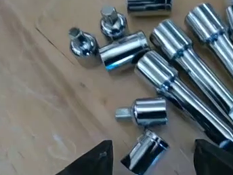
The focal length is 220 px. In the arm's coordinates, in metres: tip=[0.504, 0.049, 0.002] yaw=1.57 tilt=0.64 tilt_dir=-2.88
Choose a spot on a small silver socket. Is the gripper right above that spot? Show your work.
Small silver socket: pixel (144, 153)
Spot straight below the gripper: (156, 148)
Gap right in the picture: about -0.005 m
Gap up in the picture: about -0.003 m
Picture right, in the arm's axes = (cos(yaw), sin(yaw)) = (cos(1.57), sin(1.57)) = (0.001, 1.000)
Picture up, in the arm's axes = (-sin(yaw), cos(yaw)) = (-1.000, 0.001)
Move = gap right * picture right + gap up * picture up = -0.005 * (0.001, 1.000) + (-0.003) * (-1.000, 0.001) = (0.003, -0.005) m
Target = tip + move = (0.504, 0.049) + (0.003, -0.005) = (0.507, 0.044) m
Distance to move = sqrt(0.003^2 + (-0.005)^2) = 0.006 m
Lined up (within 0.02 m)? 0.006 < 0.02, so yes
